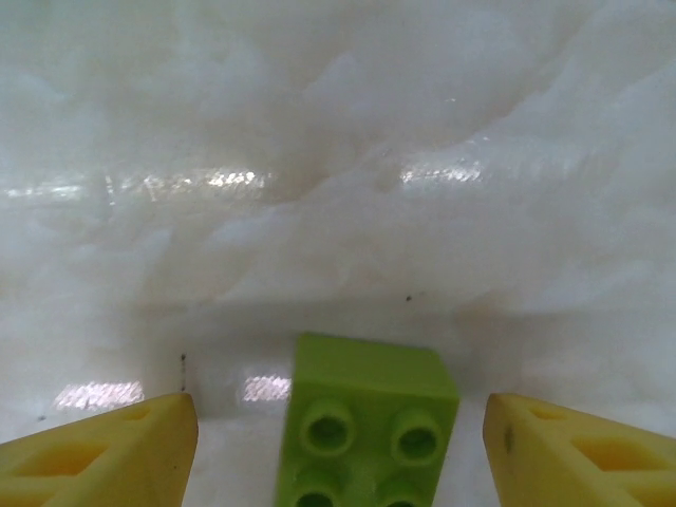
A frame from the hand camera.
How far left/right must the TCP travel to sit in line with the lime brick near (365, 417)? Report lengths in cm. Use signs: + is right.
+0.4

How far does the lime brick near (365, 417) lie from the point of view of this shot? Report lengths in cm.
7.6

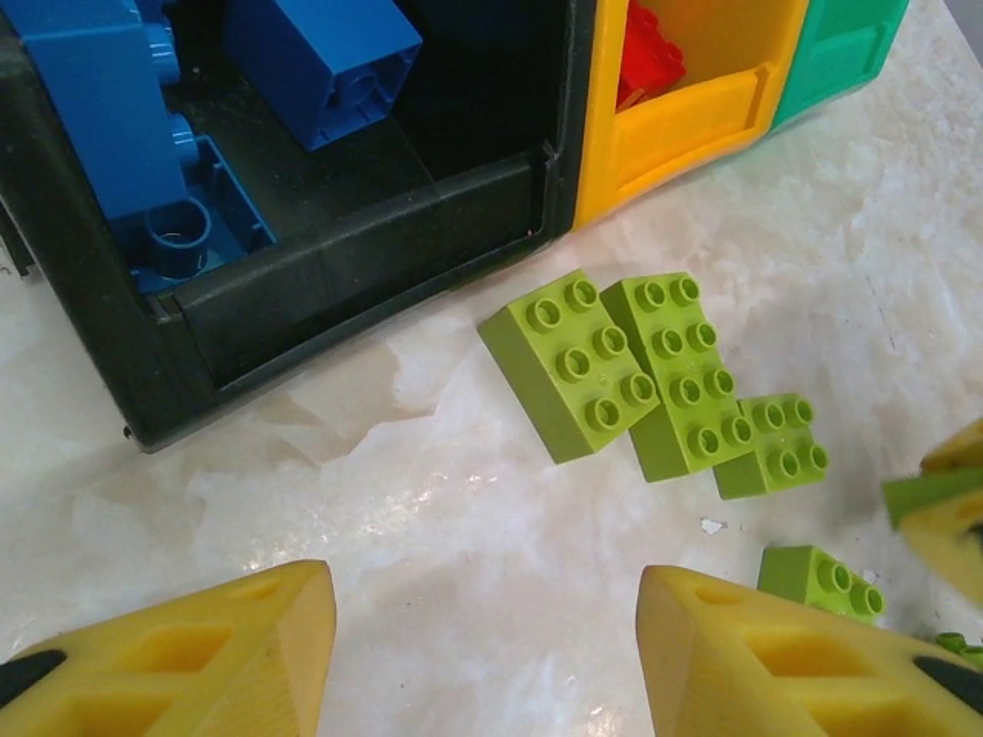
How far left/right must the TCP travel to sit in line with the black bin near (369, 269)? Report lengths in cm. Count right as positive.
-2.5

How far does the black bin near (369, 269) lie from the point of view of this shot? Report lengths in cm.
13.0

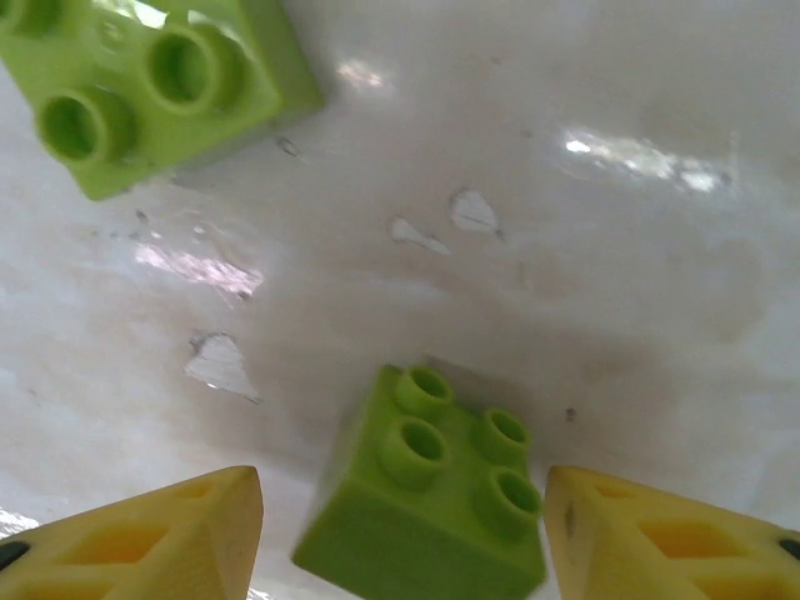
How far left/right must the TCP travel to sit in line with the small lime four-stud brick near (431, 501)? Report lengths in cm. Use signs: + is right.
+0.4

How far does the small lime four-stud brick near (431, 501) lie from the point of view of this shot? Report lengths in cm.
7.0

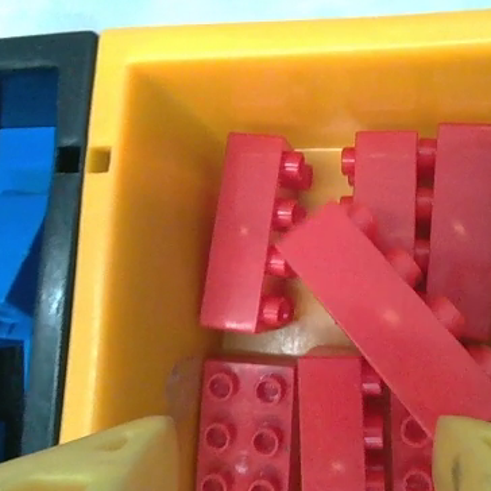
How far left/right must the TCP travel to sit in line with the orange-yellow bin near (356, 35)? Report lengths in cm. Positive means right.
+1.2

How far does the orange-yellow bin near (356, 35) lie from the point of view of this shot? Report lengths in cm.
12.3

